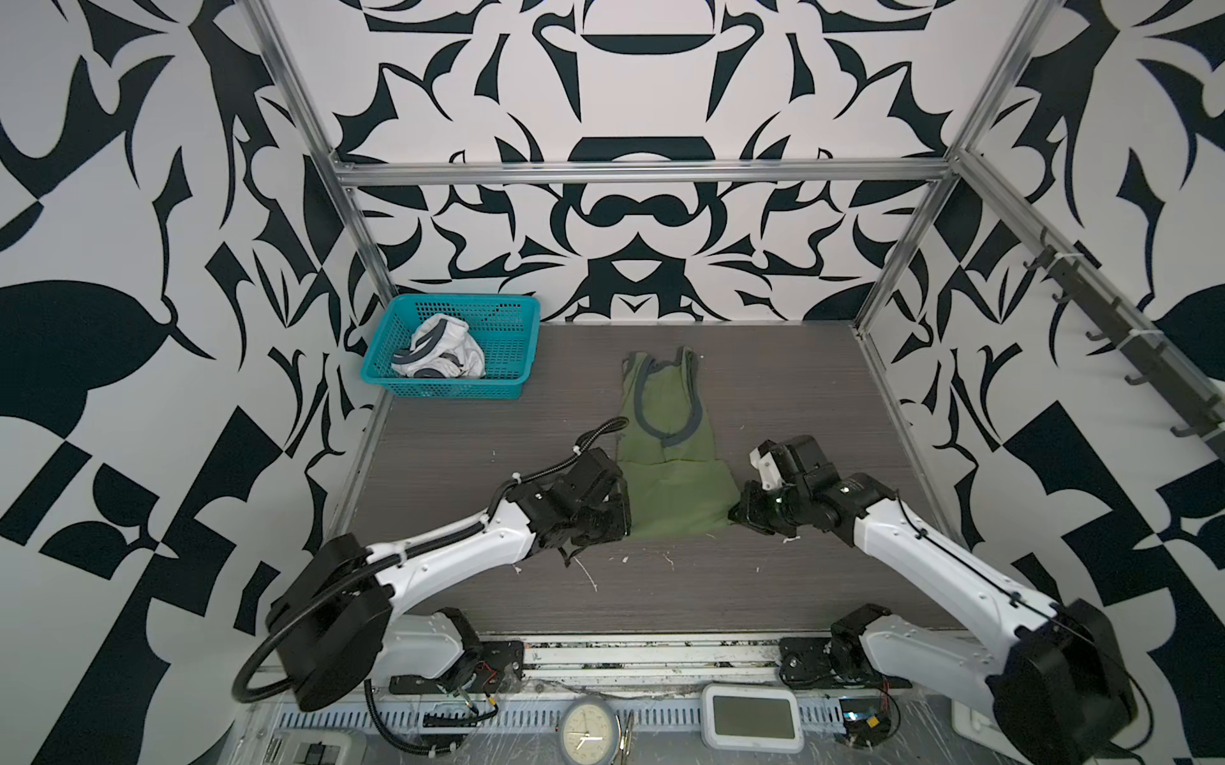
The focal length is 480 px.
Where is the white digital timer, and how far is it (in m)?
(734, 718), 0.673 m
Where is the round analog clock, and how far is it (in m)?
(588, 726), 0.669 m
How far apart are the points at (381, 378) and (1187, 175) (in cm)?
130.0
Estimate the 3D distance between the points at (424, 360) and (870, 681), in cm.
93.8
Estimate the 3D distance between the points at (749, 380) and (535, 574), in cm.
63.8
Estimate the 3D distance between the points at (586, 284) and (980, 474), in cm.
89.8
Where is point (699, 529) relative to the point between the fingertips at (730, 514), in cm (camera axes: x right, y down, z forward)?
-5.4, 2.3, -0.7
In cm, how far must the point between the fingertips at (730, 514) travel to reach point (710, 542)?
9.1
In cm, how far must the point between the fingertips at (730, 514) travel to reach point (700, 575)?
12.3
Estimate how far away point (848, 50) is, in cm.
81.3
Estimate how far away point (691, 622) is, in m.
0.800
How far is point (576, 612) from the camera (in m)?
0.809
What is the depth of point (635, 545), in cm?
87.7
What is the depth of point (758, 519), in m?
0.729
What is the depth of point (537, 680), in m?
0.739
